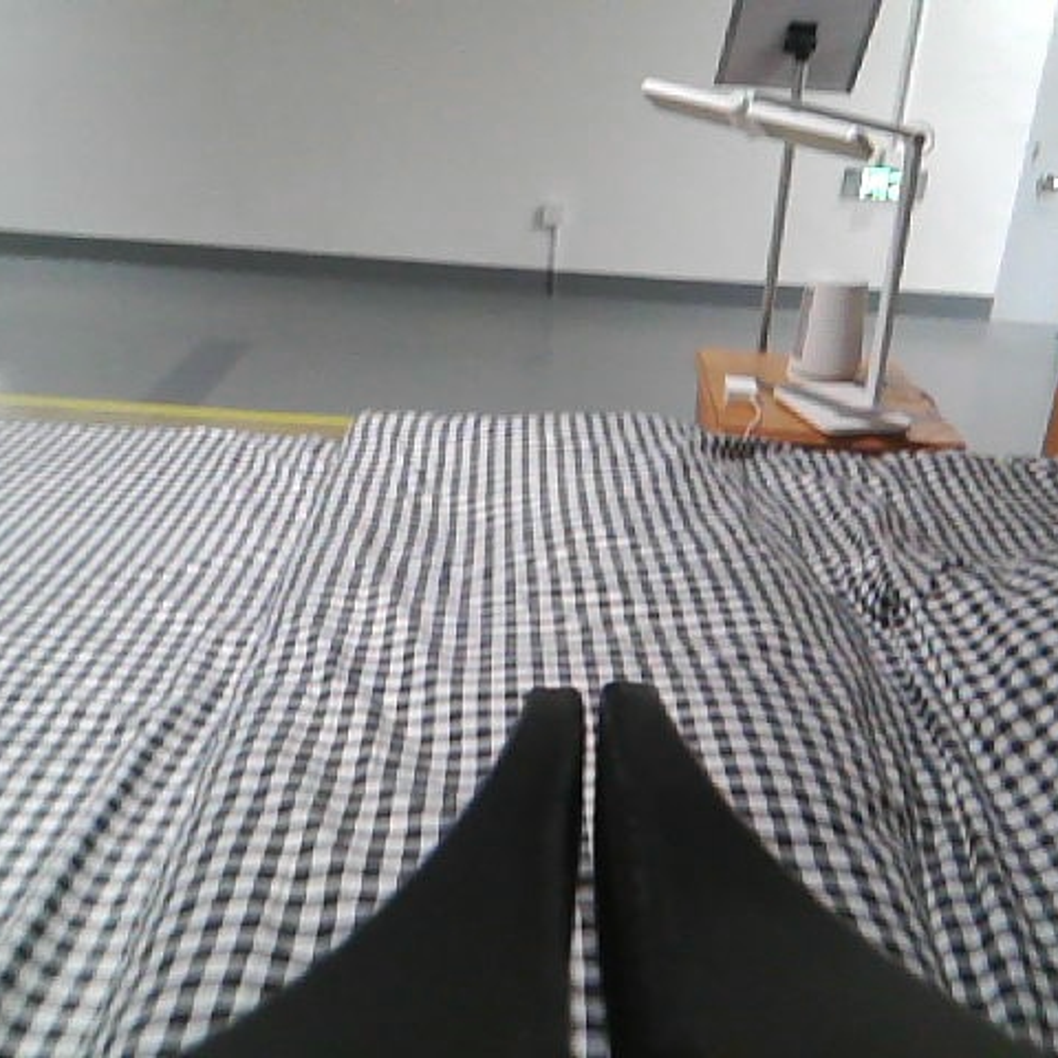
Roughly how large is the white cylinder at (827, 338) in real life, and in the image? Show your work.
True size ≈ 17.2 cm
Opposite edges: (823, 379), (833, 282)
Size in pixels = √((833 - 823)² + (379 - 282)²) = 98 px
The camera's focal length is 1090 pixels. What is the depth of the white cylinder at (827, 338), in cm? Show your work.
Distance from the camera = focal length · true size / size in pixels = 1090 · 17.2 / 98 = 191.3 cm
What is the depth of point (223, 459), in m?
1.483
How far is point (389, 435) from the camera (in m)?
1.446
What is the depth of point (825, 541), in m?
1.215
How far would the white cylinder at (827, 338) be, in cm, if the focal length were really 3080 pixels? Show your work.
Distance from the camera = focal length · true size / size in pixels = 3080 · 17.2 / 98 = 540.6 cm
